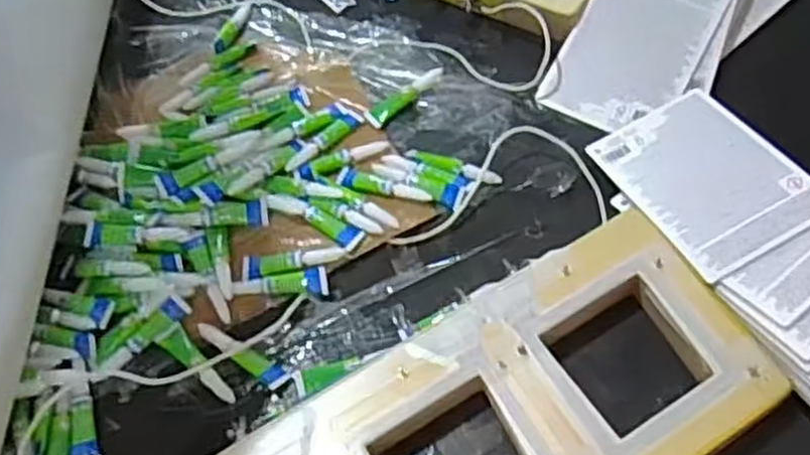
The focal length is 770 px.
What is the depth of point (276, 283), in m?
0.581
